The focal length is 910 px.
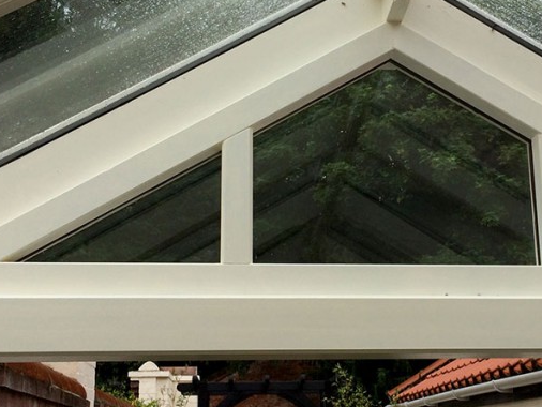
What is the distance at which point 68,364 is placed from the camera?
5897mm

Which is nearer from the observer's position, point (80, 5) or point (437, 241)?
point (80, 5)

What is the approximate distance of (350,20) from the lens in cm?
390

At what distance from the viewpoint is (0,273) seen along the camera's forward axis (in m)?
3.25

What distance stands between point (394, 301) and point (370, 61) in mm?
1123

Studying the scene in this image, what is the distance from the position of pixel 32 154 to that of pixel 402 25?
1.59 meters

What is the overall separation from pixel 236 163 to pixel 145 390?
33.3 feet

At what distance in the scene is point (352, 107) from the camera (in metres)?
3.82

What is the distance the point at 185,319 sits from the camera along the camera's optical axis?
10.4 feet

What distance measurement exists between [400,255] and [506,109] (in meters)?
0.77

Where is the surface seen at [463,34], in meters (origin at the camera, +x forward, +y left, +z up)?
(3.84, -0.82, 0.72)

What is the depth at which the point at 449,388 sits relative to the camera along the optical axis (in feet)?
25.6

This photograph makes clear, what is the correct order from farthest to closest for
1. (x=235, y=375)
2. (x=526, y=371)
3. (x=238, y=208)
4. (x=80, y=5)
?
1. (x=235, y=375)
2. (x=526, y=371)
3. (x=238, y=208)
4. (x=80, y=5)

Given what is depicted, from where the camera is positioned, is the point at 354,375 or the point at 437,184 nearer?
the point at 437,184

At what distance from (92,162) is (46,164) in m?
0.17

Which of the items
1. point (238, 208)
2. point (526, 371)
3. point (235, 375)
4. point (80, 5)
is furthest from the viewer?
point (235, 375)

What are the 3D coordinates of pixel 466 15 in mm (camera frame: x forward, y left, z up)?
(3865, -838, 807)

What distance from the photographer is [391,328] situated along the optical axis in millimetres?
3207

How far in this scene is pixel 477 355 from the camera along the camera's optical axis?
326 cm

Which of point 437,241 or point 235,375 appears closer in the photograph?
point 437,241

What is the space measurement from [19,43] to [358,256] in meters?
1.42

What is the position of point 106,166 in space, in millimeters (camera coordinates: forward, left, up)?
(3508, 612, 138)

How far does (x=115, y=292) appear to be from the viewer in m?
3.28
